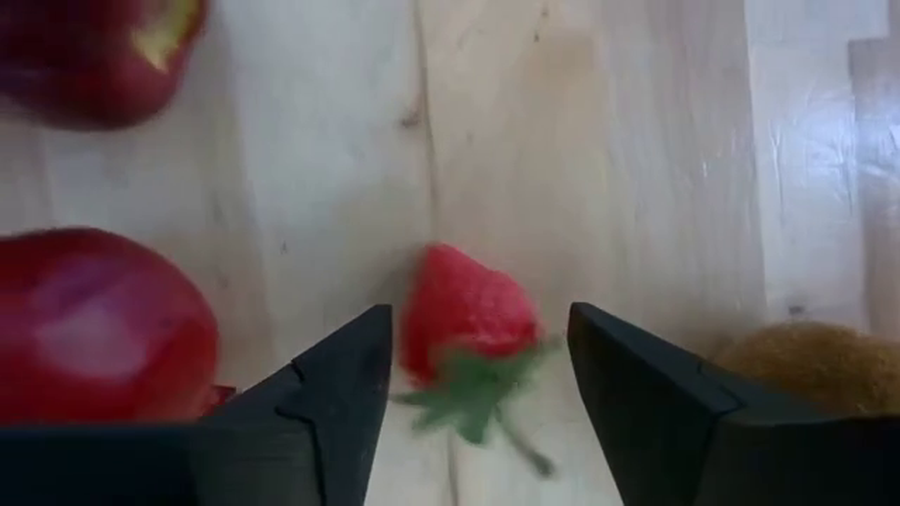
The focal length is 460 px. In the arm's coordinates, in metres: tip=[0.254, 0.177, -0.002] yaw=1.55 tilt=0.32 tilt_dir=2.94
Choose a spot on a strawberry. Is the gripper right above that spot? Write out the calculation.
Strawberry: pixel (464, 331)
Spot straight below the gripper: (491, 328)
Offset right in the image ≈ -0.008 m
Offset up in the image ≈ 0.003 m
Image right, in the arm's axes = (cos(yaw), sin(yaw)) = (cos(1.55), sin(1.55)) = (0.021, 1.000)
Image up, in the arm's axes = (-sin(yaw), cos(yaw)) = (-1.000, 0.021)
Move = offset right · image right + offset up · image up = -0.008 · (0.021, 1.000) + 0.003 · (-1.000, 0.021) = (-0.003, -0.008) m
Goal = tip + move = (0.254, 0.177) + (-0.003, -0.008) = (0.251, 0.169) m
Distance to move = √((-0.003)² + (-0.008)²) = 0.009 m
Lined up (within 0.02 m)? 0.009 < 0.02, so yes
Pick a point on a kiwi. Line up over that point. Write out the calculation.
Kiwi: pixel (824, 368)
Spot straight below the gripper: (491, 328)
Offset right in the image ≈ 0.068 m
Offset up in the image ≈ -0.006 m
Image right, in the arm's axes = (cos(yaw), sin(yaw)) = (cos(1.55), sin(1.55)) = (0.021, 1.000)
Image up, in the arm's axes = (-sin(yaw), cos(yaw)) = (-1.000, 0.021)
Move = offset right · image right + offset up · image up = 0.068 · (0.021, 1.000) + (-0.006) · (-1.000, 0.021) = (0.007, 0.068) m
Goal = tip + move = (0.254, 0.177) + (0.007, 0.068) = (0.261, 0.245) m
Distance to move = √(0.007² + 0.068²) = 0.068 m
Lined up before moving (within 0.02 m)? 0.068 ≥ 0.02, so no
